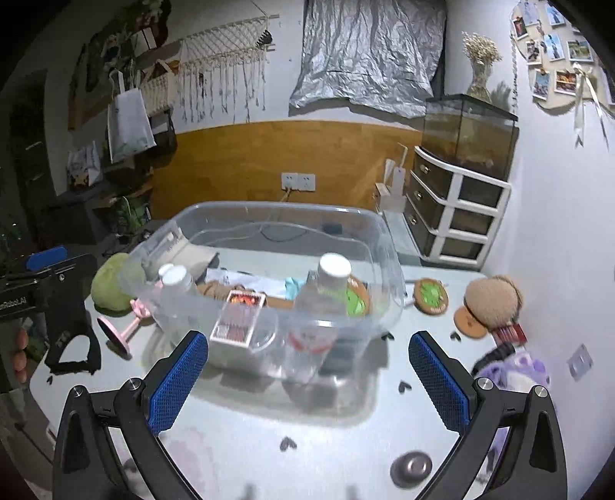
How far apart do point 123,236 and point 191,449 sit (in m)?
1.42

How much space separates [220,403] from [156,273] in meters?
0.24

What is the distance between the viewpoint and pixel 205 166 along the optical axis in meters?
1.12

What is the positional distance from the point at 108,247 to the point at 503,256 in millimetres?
1880

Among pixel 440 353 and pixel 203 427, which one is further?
pixel 203 427

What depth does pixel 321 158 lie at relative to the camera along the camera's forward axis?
3.364ft

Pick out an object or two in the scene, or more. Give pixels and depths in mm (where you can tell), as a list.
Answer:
- pink hand mirror (126,334)
- small metal disc (411,467)
- purple plush (511,369)
- green plush (112,281): 407 mm
- green coaster (432,294): 488 mm
- brown fuzzy cap (488,300): 406 mm

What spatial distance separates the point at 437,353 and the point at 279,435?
30.5 centimetres

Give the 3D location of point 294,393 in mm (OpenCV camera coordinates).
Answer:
(-25, 206, 339)

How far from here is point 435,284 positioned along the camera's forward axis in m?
0.51

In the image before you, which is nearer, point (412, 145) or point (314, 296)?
point (314, 296)

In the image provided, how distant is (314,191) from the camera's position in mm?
1121

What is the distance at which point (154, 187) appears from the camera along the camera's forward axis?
4.007ft

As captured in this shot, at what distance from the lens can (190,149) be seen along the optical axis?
1.07 m

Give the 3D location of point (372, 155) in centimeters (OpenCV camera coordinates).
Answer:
(28.5, -49.4, 97.6)

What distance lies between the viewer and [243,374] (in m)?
0.36

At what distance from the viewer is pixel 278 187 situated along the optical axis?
1138 millimetres

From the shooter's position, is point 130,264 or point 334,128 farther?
point 334,128
